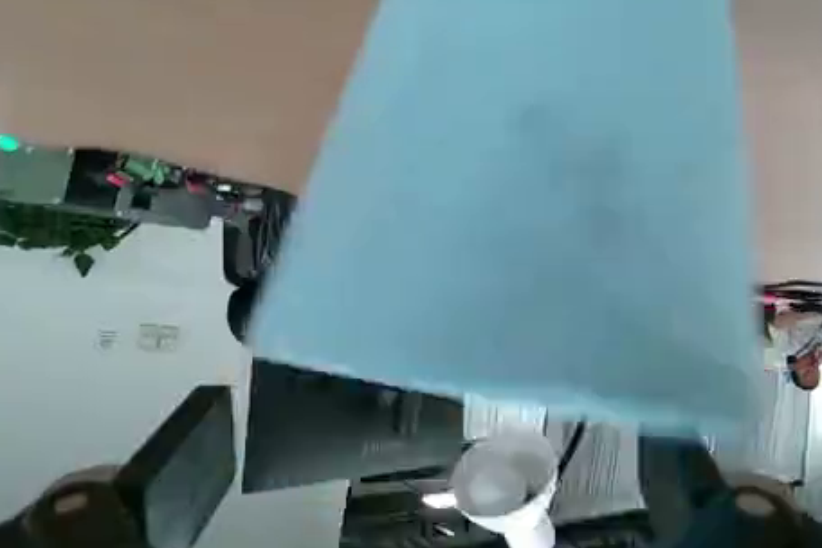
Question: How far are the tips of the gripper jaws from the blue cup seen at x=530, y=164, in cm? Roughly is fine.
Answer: 9 centimetres

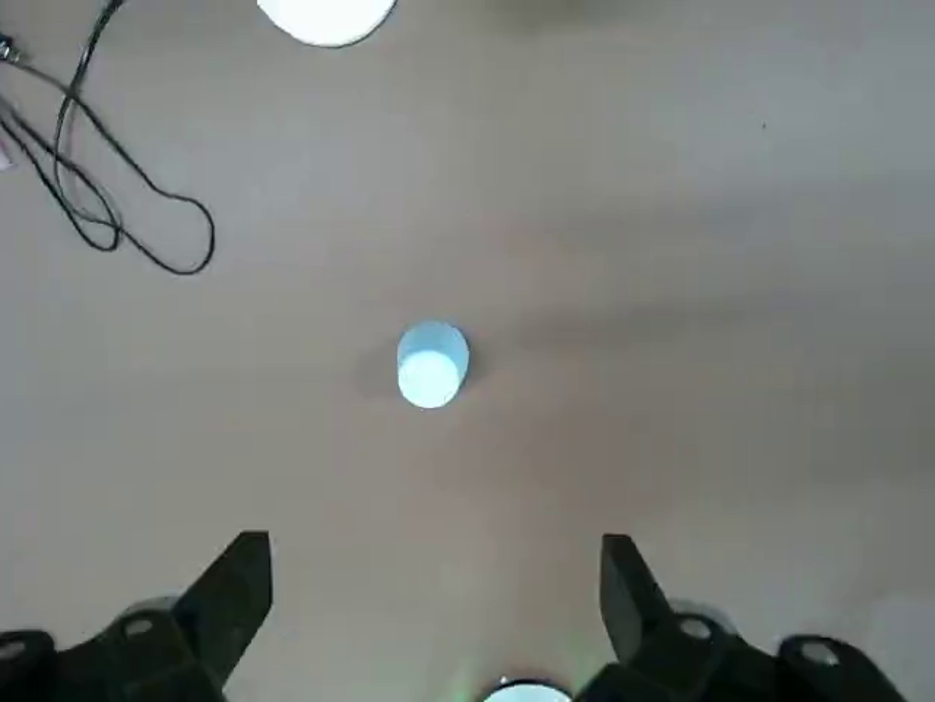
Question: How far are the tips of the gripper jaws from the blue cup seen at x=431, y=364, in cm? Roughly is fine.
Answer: 37 centimetres

